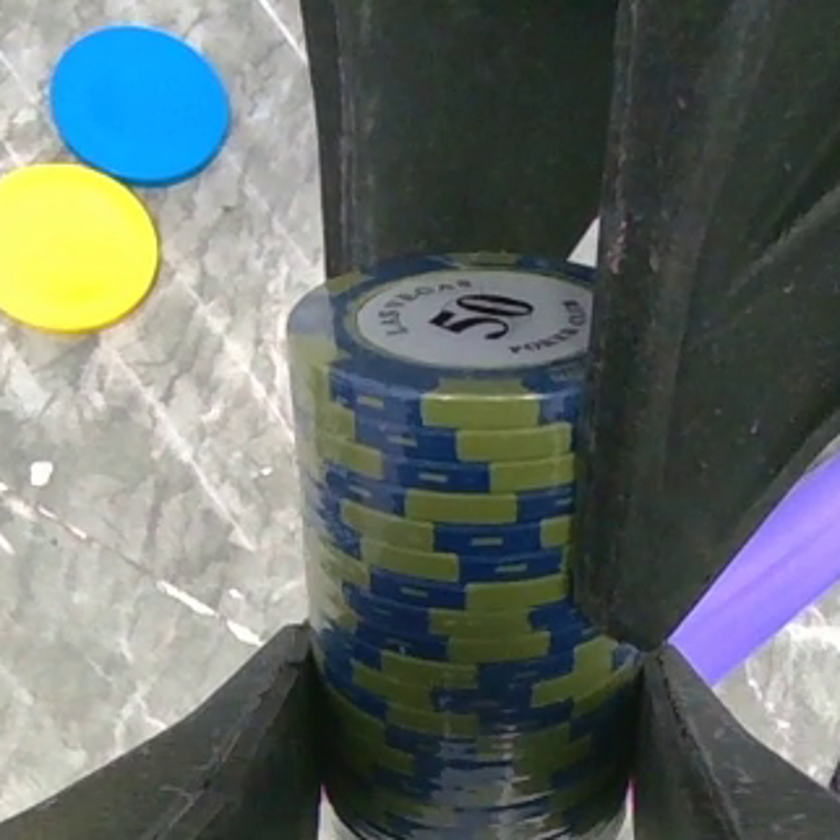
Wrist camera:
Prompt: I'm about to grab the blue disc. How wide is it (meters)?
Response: Approximately 0.051 metres.

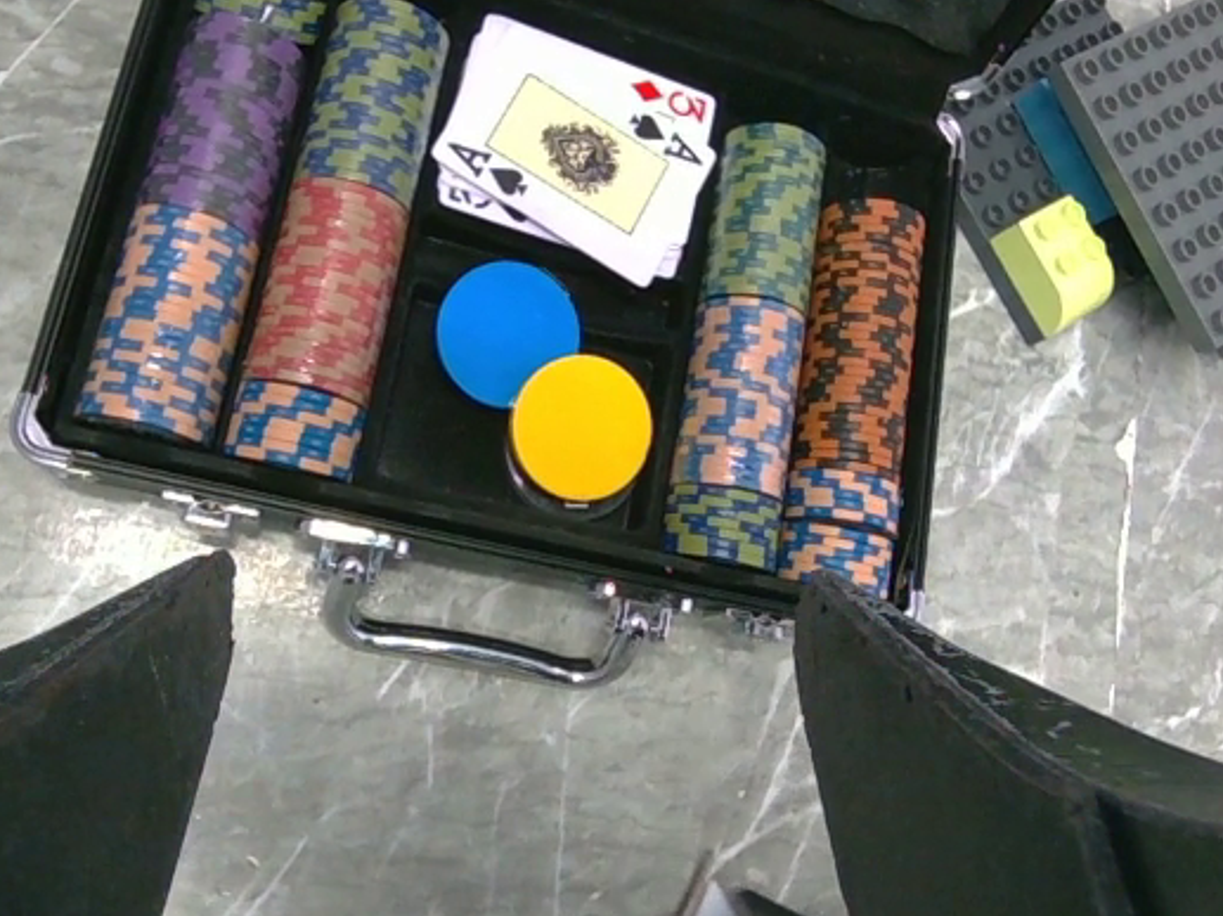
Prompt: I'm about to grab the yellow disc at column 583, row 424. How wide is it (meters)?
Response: Approximately 0.048 metres.

